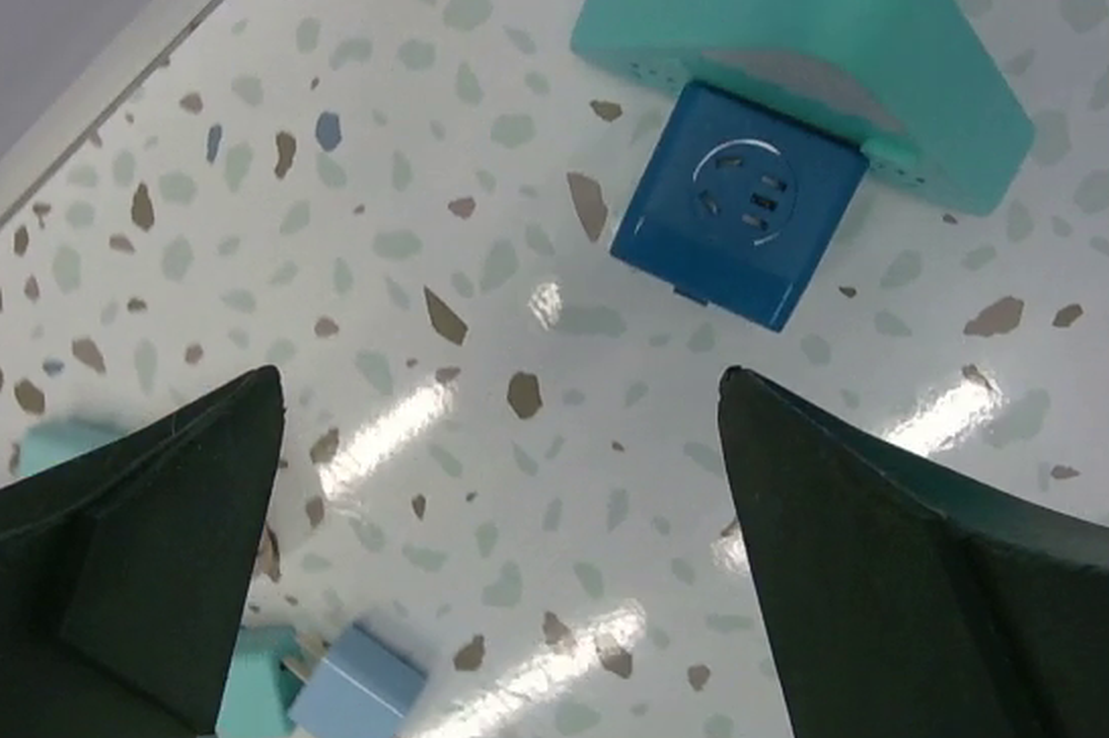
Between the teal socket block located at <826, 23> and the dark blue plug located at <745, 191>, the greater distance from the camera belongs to the dark blue plug.
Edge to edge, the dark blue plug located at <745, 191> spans 5.8 cm.
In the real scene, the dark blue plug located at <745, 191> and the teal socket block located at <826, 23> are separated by 7.3 cm, point to point.
